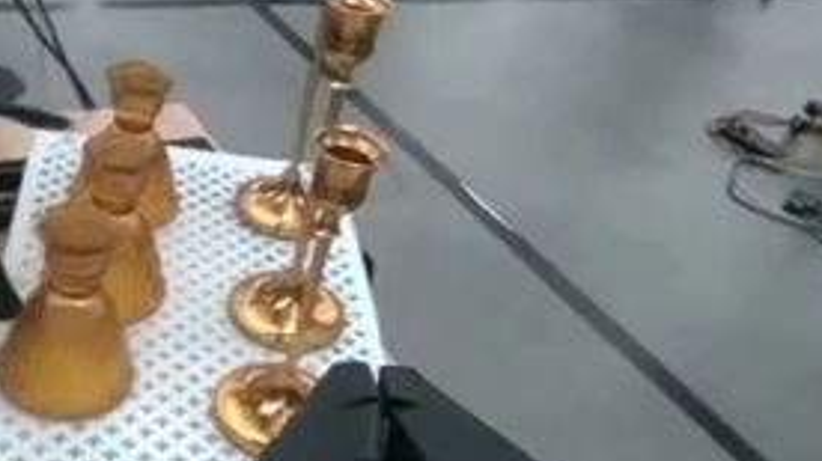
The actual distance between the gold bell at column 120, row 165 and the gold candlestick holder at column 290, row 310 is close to 13 cm.
